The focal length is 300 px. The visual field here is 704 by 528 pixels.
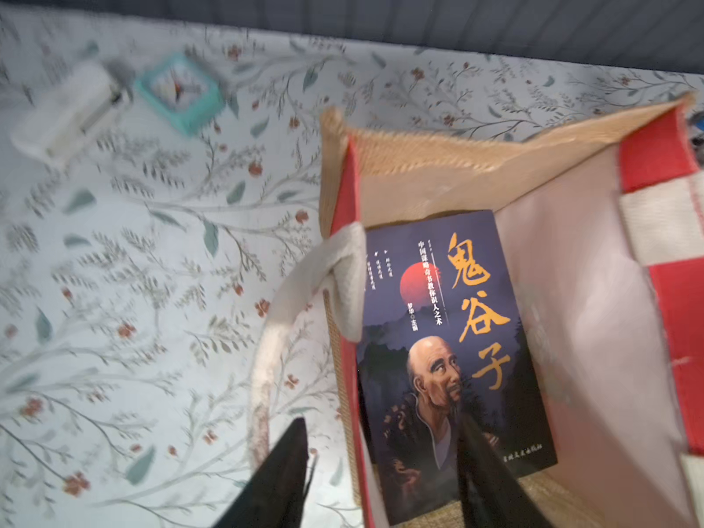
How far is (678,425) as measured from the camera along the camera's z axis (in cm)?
14.1

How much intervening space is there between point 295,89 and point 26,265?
0.32 metres

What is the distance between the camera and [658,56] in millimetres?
448

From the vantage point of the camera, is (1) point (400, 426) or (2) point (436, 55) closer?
(1) point (400, 426)

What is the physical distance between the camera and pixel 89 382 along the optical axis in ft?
0.99

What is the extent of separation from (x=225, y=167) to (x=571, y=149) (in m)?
0.33

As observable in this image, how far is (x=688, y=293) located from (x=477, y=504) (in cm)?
15.9

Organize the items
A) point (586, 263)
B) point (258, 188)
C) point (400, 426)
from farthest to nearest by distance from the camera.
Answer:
point (258, 188) > point (400, 426) > point (586, 263)

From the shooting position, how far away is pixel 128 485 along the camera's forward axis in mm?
290

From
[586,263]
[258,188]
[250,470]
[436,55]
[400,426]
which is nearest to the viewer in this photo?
[586,263]

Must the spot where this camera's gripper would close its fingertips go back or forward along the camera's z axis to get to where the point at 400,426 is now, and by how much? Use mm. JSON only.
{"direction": "forward", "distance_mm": 114}

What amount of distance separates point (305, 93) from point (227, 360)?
307 millimetres

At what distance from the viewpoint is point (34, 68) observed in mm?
349

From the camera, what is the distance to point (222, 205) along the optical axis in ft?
1.12

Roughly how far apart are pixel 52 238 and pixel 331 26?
39.8 cm

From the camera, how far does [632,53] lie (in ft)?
1.46

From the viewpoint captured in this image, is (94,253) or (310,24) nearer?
(94,253)

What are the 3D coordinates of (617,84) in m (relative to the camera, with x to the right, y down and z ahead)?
(0.439, -0.278, 0.449)

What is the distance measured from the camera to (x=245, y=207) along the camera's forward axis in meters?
0.34

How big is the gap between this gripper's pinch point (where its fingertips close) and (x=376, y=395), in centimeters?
12.2

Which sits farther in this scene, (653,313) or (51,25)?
(51,25)

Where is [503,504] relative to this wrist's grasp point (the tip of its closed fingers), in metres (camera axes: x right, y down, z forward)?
(0.023, -0.003, -0.036)

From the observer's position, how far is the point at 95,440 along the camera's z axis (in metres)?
0.29

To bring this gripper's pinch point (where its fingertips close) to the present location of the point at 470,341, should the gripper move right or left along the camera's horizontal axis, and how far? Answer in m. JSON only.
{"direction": "right", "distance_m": 0.083}

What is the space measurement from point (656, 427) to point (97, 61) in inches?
22.74

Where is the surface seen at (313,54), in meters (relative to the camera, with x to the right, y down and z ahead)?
(-0.048, -0.255, 0.392)

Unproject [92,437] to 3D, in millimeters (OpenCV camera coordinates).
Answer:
(-236, 149, 294)
